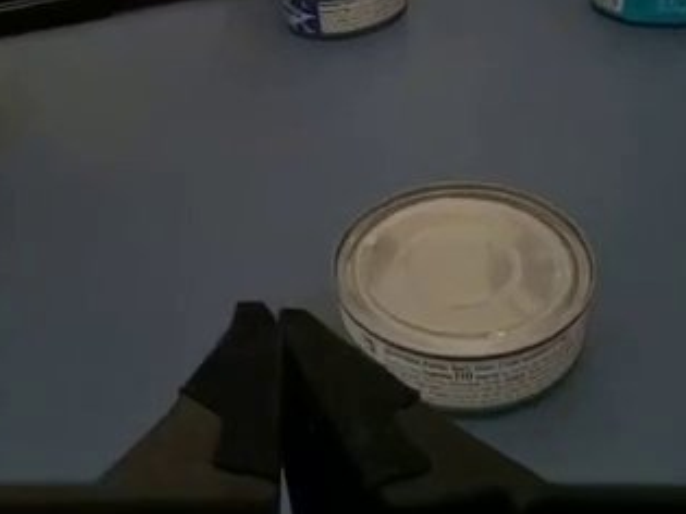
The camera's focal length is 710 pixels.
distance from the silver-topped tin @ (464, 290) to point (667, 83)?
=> About 20.3 cm
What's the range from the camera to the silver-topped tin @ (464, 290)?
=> About 24.3 cm
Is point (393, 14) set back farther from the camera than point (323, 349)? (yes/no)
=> Yes
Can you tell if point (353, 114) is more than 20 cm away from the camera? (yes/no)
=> Yes
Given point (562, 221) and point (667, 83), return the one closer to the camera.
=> Point (562, 221)
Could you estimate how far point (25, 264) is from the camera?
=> About 32.8 cm
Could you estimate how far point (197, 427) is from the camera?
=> About 6.7 cm
